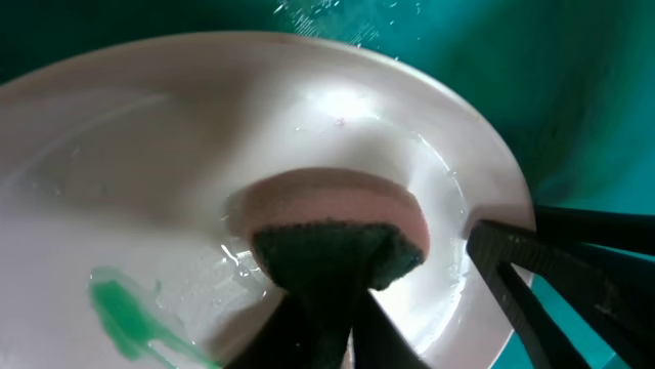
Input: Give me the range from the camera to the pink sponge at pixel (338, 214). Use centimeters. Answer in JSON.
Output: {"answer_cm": 9.7}
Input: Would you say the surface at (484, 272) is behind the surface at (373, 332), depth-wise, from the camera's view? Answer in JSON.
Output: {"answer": true}
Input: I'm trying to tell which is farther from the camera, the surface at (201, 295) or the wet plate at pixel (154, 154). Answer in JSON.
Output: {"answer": "surface at (201, 295)"}
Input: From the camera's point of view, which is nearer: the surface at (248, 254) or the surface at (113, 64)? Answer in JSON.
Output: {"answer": "surface at (113, 64)"}
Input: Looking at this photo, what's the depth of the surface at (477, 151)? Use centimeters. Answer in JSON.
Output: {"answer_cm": 10.3}
